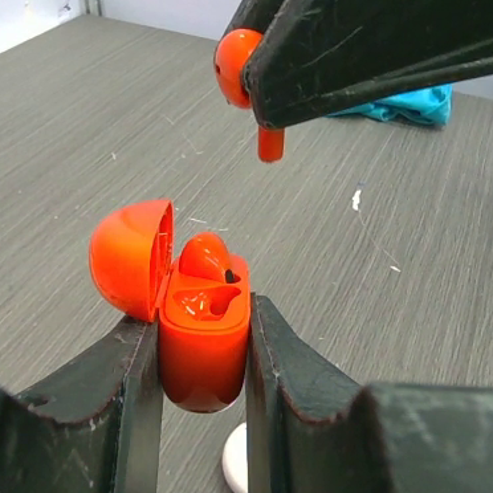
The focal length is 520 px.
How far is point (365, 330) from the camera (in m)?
0.367
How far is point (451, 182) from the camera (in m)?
0.501
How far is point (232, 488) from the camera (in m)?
0.276
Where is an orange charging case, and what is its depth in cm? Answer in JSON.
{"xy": [195, 292], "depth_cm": 12.1}
